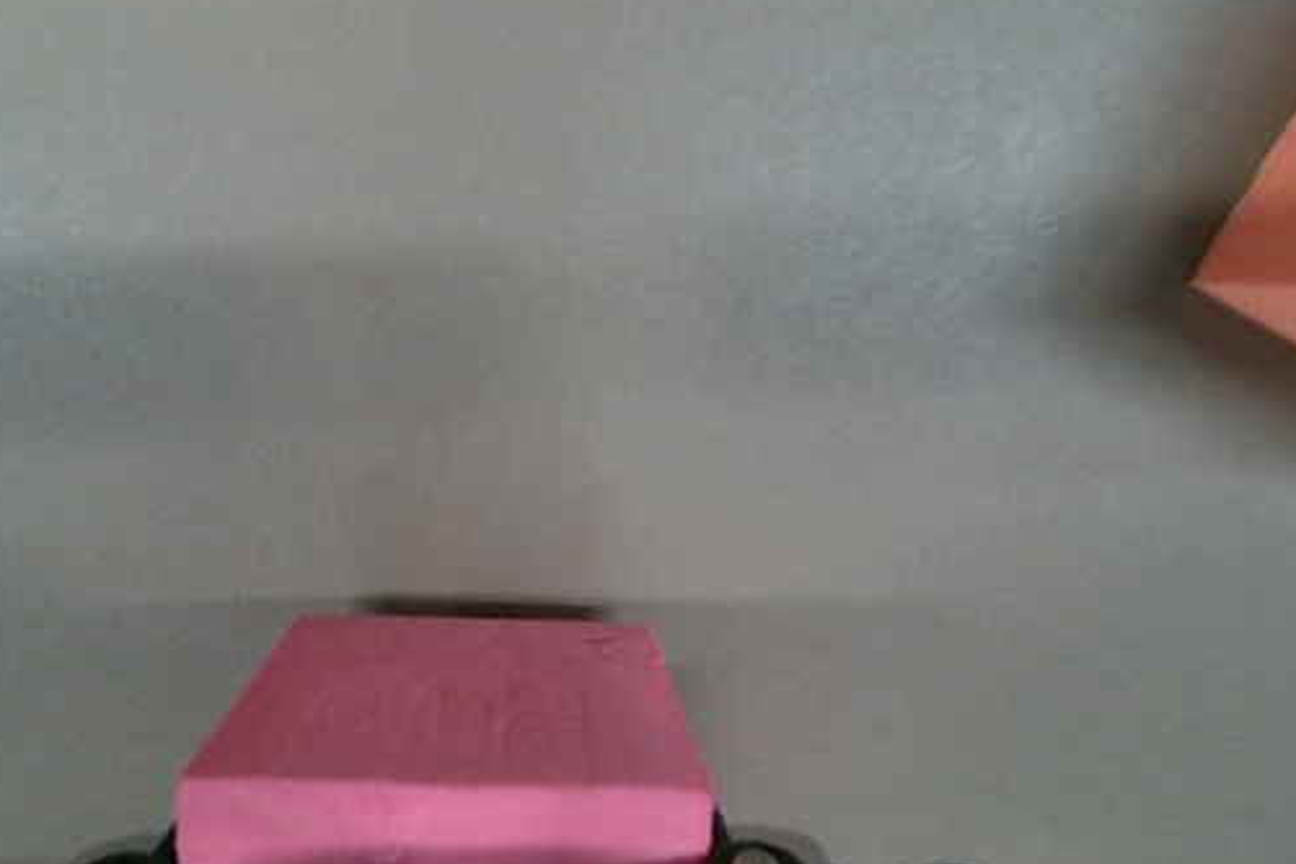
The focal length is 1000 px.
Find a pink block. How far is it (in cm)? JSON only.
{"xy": [443, 821], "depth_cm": 10.9}
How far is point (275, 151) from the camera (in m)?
0.170
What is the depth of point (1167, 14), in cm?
16.3
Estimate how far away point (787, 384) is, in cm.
17.4
